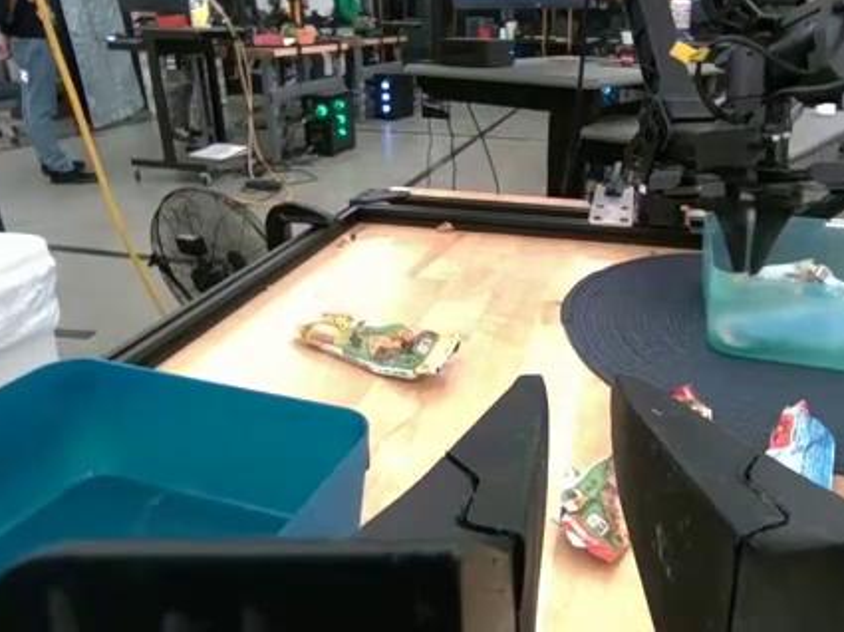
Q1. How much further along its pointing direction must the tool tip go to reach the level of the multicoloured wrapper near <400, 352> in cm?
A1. 32.2

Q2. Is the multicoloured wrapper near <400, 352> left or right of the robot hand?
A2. left

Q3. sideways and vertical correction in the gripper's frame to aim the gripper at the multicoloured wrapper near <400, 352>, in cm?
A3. left by 9.3 / down by 15.1

